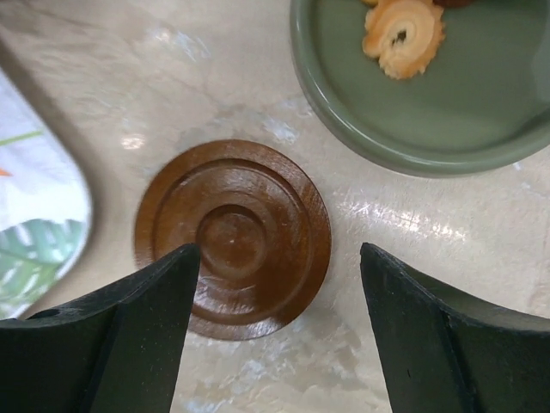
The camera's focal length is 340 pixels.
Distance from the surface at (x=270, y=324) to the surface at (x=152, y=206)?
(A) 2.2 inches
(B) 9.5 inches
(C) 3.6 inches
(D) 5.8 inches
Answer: (C) 3.6 inches
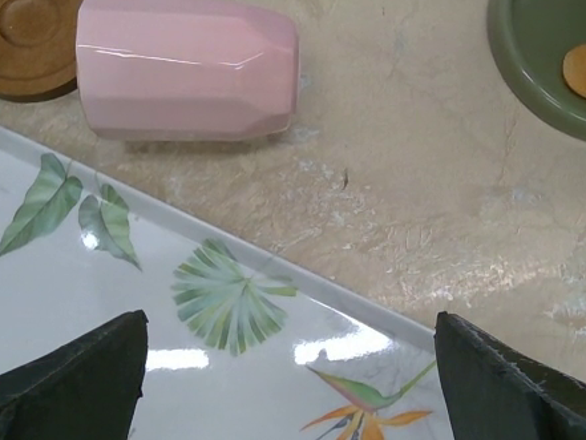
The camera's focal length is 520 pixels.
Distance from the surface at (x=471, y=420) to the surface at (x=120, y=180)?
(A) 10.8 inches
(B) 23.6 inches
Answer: (A) 10.8 inches
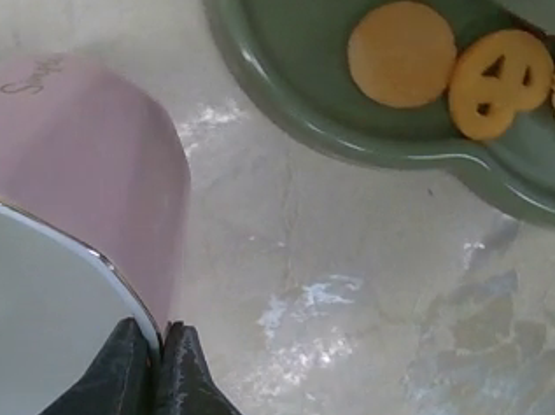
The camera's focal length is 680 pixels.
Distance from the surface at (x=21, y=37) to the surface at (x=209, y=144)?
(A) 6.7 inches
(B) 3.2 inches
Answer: (B) 3.2 inches
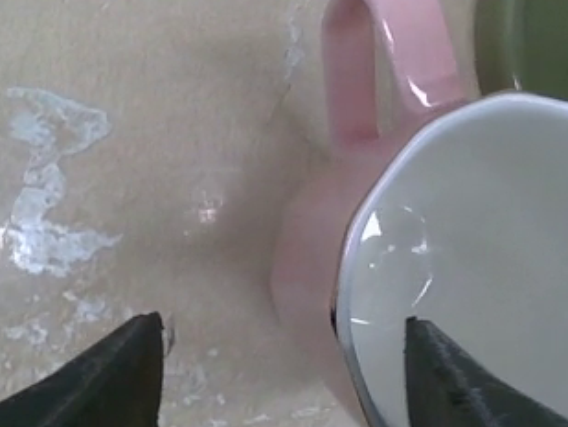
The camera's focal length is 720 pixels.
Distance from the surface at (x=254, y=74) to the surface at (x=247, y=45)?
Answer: 0.4 inches.
